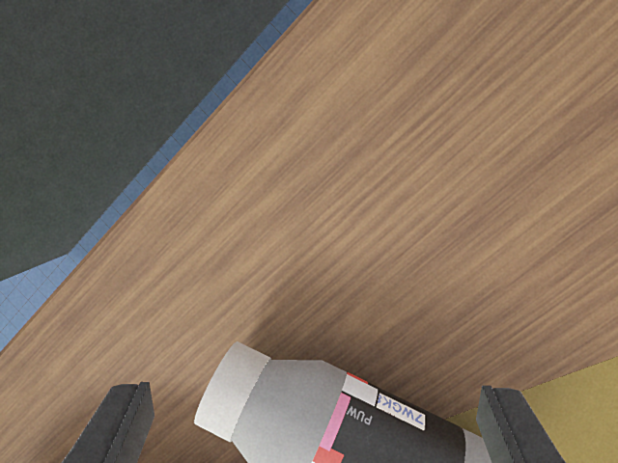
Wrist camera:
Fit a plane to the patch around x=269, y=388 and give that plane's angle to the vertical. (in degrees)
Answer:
31 deg
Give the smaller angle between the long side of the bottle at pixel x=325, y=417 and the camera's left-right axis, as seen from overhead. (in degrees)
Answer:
22 deg
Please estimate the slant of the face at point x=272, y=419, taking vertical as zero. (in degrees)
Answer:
52 deg
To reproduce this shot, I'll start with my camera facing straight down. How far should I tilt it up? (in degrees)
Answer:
19 deg
